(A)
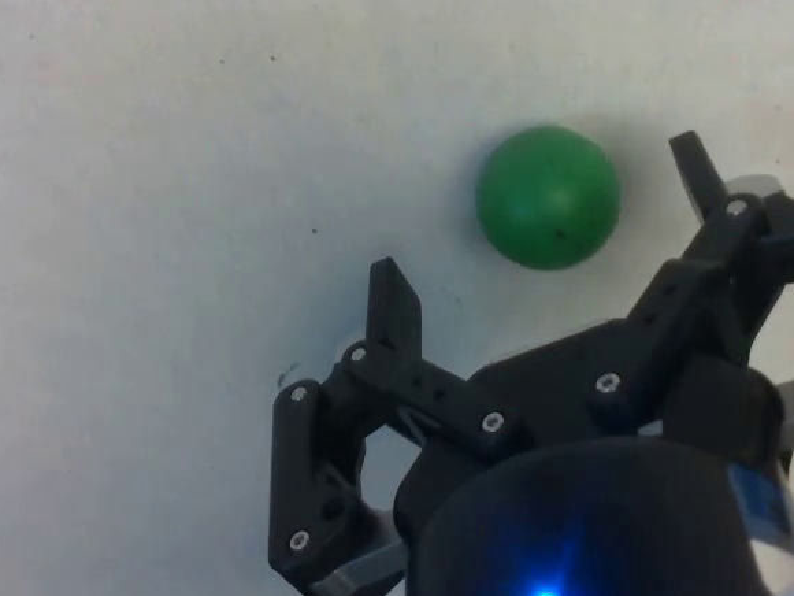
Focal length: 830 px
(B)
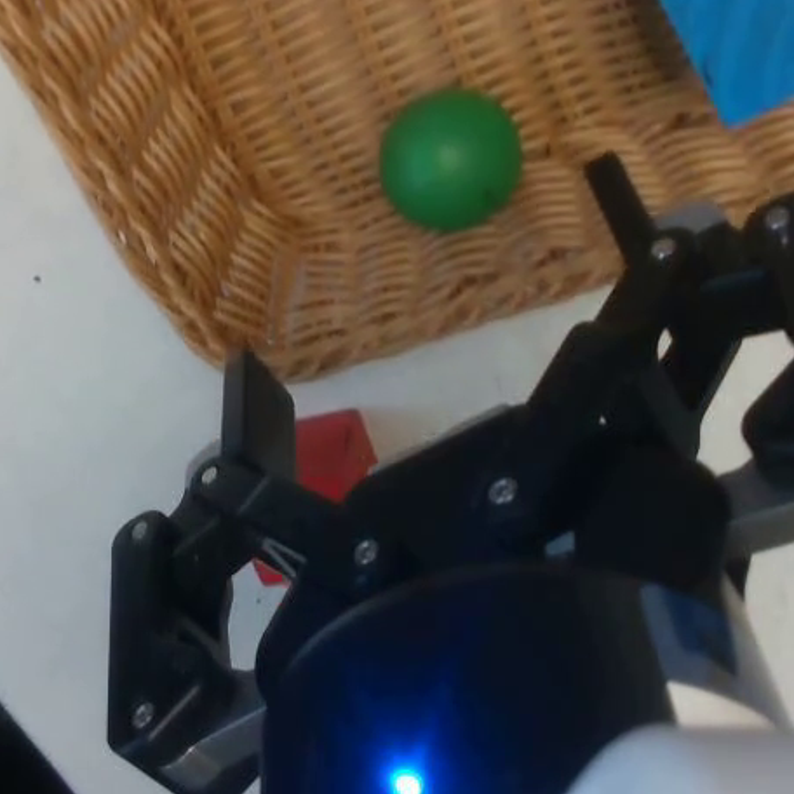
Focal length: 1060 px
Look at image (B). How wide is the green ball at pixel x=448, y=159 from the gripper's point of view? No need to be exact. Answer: About 43 millimeters.
